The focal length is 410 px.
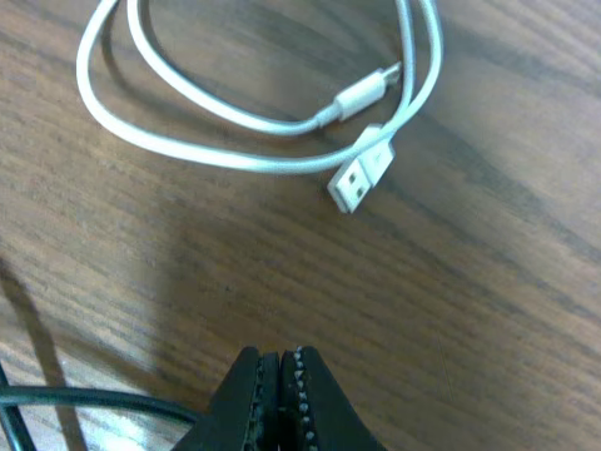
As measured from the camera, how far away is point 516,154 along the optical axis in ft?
0.48

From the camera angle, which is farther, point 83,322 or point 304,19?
point 304,19

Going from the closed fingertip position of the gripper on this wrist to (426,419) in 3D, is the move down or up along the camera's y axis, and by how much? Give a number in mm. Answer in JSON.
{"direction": "down", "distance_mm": 26}

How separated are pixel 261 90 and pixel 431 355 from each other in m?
0.10

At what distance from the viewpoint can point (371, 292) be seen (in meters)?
0.13

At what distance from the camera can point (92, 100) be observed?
123 mm

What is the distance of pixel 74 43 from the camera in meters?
0.13

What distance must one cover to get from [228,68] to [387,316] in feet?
0.31

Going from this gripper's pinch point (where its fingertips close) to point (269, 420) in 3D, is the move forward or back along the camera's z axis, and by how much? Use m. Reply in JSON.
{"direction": "back", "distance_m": 0.021}

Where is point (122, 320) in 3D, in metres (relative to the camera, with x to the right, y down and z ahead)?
(-0.053, 0.028, 0.118)

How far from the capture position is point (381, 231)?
134 mm

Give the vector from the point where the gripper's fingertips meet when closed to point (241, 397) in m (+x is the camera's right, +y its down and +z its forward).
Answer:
(-0.004, -0.005, -0.027)

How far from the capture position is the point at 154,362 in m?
0.12

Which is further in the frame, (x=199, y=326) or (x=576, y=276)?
(x=576, y=276)

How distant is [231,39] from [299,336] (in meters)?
0.10

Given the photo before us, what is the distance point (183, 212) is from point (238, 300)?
0.03m

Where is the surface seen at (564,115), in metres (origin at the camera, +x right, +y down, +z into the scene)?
(0.095, -0.040, 0.151)

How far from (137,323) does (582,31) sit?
191mm

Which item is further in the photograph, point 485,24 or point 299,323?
point 485,24

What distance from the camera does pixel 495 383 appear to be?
13.2 centimetres

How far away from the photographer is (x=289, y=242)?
12.9cm

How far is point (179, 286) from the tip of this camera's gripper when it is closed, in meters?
0.04

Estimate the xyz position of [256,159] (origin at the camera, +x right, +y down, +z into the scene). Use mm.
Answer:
(-14, -20, 126)

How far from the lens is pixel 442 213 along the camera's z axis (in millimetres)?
138

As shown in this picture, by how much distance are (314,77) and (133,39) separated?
0.201 ft
